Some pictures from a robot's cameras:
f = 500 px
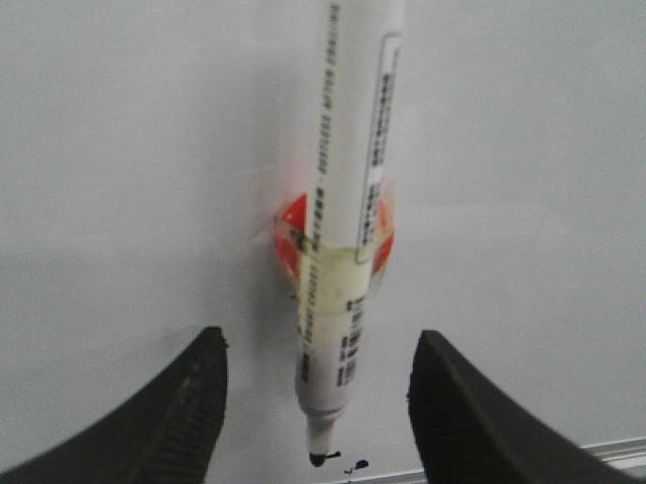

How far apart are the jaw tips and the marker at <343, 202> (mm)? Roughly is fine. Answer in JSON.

{"estimate_mm": 42}

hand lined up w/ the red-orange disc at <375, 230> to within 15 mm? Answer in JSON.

{"estimate": false}

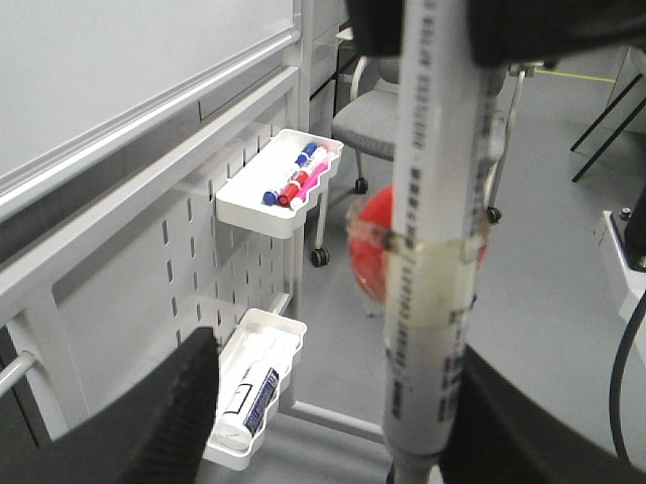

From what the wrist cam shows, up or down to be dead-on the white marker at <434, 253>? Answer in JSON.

{"estimate": "up"}

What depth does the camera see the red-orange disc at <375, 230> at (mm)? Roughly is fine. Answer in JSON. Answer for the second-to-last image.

{"estimate_mm": 108}

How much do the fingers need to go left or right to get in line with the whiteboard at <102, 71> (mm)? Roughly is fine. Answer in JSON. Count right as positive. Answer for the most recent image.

{"right_mm": -132}

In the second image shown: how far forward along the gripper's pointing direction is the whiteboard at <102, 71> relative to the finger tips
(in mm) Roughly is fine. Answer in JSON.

{"estimate_mm": 224}

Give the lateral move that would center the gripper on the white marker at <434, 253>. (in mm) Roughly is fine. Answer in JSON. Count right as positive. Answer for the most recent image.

{"right_mm": 17}

